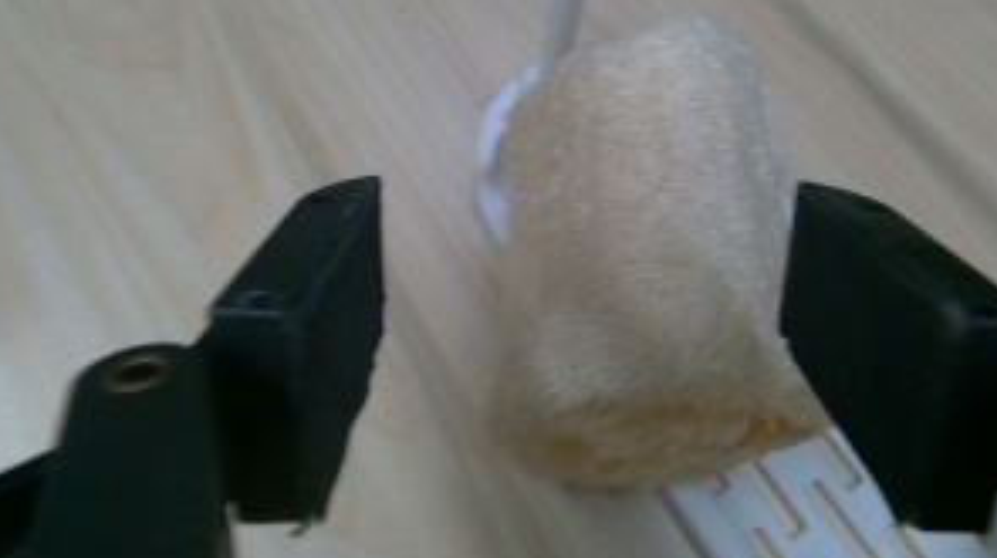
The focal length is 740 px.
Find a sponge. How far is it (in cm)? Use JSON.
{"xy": [650, 387], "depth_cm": 12.9}
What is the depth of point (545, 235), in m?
0.146
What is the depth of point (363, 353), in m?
0.087
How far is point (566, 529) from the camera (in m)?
0.161
